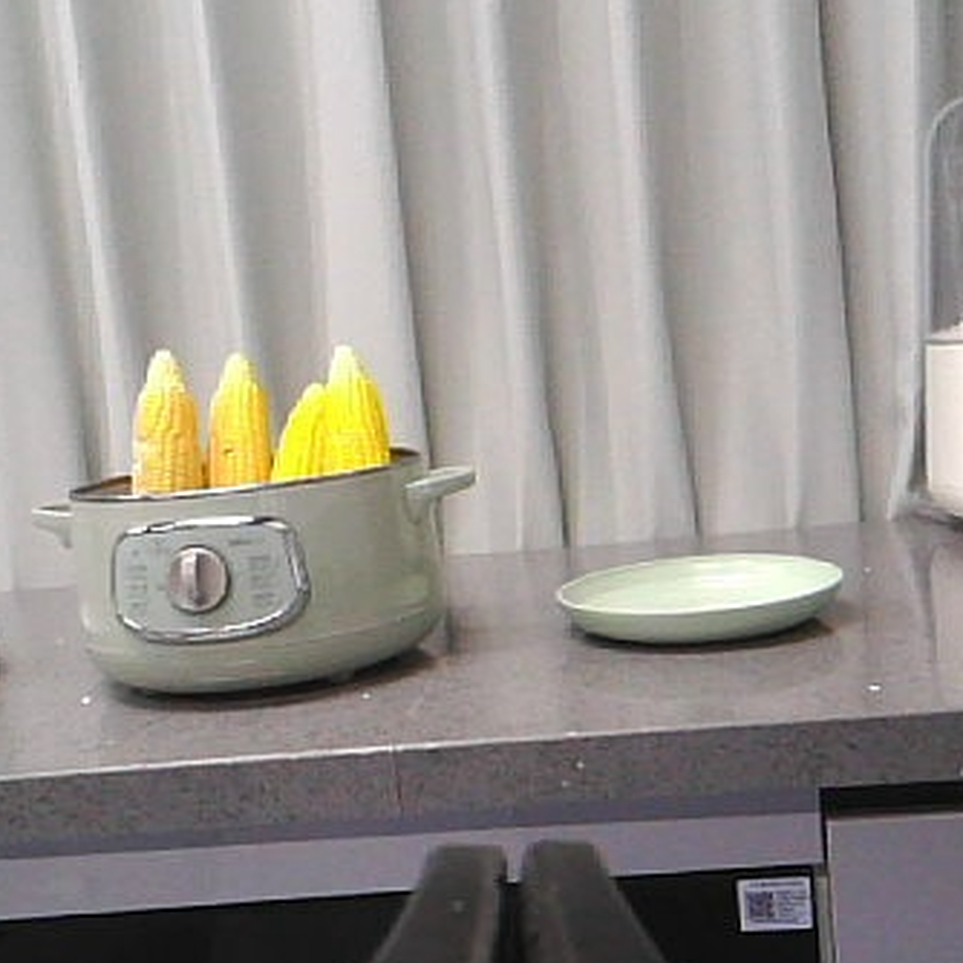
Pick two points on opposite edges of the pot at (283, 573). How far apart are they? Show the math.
Physical span ~ 23.5 cm
Opposite edges: (78, 593), (439, 558)
Span in the image = sqrt((439 - 78)**2 + (593 - 558)**2) = 363 px
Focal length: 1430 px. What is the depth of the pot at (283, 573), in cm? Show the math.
Depth = focal length * physical span / span in the image = 1430 * 23.5 / 363 = 92.6 cm
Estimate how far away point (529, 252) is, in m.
1.331
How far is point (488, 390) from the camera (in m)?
1.369
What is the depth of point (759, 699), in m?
0.805
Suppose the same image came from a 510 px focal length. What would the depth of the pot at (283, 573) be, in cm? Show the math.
Depth = focal length * physical span / span in the image = 510 * 23.5 / 363 = 33.0 cm
